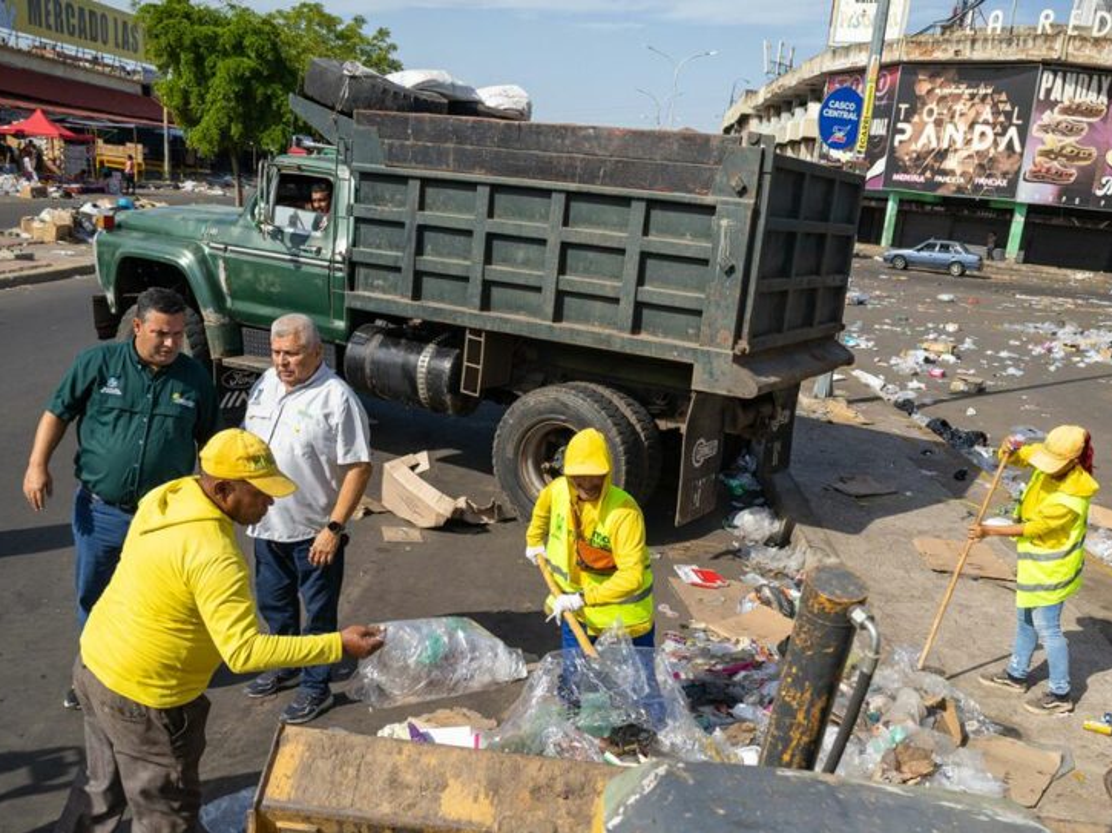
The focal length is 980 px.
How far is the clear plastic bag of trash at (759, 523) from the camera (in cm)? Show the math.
Endpoints: (728, 525), (783, 525)
Real size ~ 40.2 cm
Size in the image = 783 - 728 = 55 px
Distance from the camera = focal length * real size / size in the image = 980 * 40.2 / 55 = 716.3 cm
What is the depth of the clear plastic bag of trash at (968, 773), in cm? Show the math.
Endpoints: (936, 771), (1007, 787)
Real size ~ 30.4 cm
Size in the image = sqrt((1007 - 936)**2 + (787 - 771)**2) = 73 px
Distance from the camera = focal length * real size / size in the image = 980 * 30.4 / 73 = 408.1 cm
